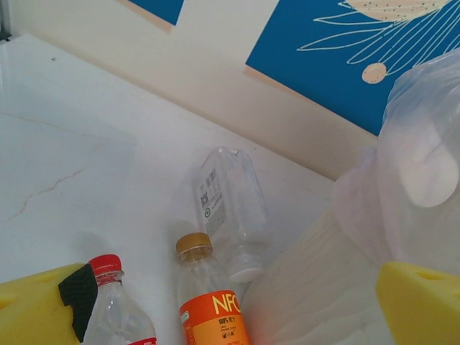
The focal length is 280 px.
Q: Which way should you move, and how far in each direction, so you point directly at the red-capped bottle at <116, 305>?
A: Roughly 0.097 meters left and 0.129 meters down.
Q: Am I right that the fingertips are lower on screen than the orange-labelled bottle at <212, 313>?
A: No.
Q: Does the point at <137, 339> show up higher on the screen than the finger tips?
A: No.
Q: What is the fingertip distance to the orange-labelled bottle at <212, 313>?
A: Close to 0.185 meters.
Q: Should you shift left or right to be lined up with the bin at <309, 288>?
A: Hmm, right.
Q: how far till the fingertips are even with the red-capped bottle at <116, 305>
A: Estimated 0.092 meters.
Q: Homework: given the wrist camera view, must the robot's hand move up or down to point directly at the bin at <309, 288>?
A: It has to go down to point at the bin at <309, 288>.
